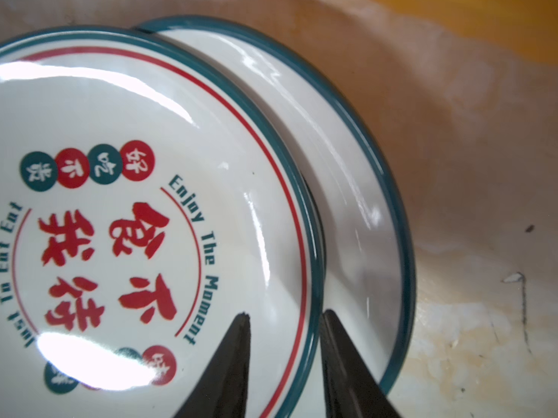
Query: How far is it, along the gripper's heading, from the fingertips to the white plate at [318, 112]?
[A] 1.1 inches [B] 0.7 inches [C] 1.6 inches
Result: [A] 1.1 inches
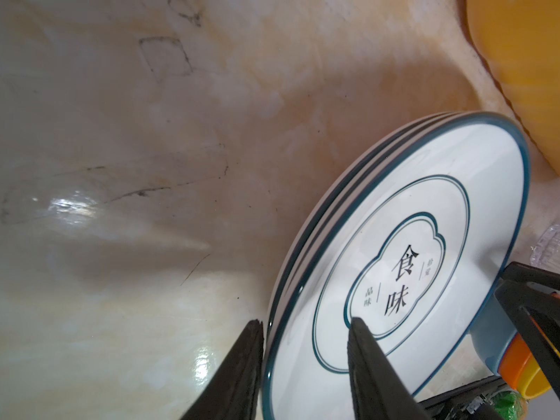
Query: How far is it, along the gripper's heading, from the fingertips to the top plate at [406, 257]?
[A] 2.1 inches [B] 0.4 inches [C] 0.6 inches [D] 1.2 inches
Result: [A] 2.1 inches
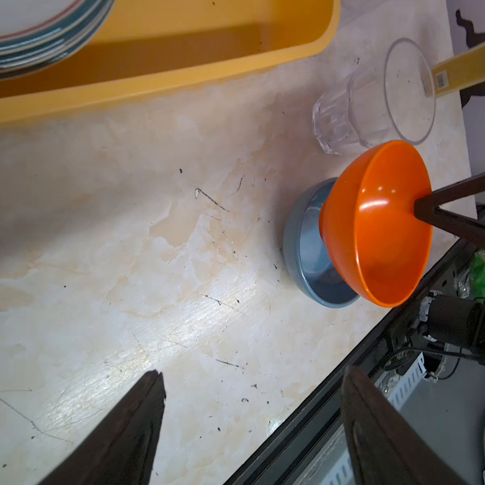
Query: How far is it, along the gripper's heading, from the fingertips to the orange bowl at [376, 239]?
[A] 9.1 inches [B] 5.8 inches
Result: [B] 5.8 inches
